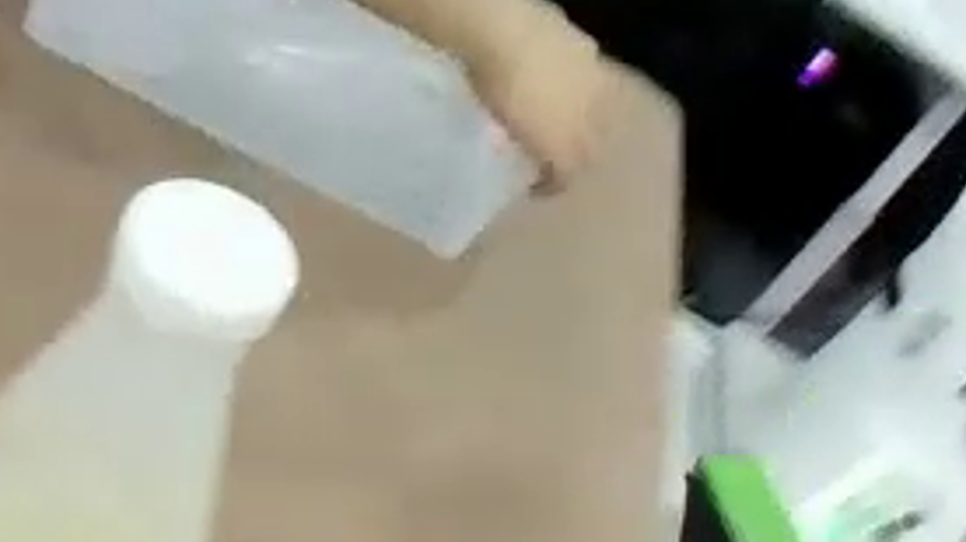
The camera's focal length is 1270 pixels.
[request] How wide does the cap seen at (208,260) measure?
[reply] ~52 mm.
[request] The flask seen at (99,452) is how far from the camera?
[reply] ~376 mm.
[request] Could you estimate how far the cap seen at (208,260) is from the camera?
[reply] ~350 mm.
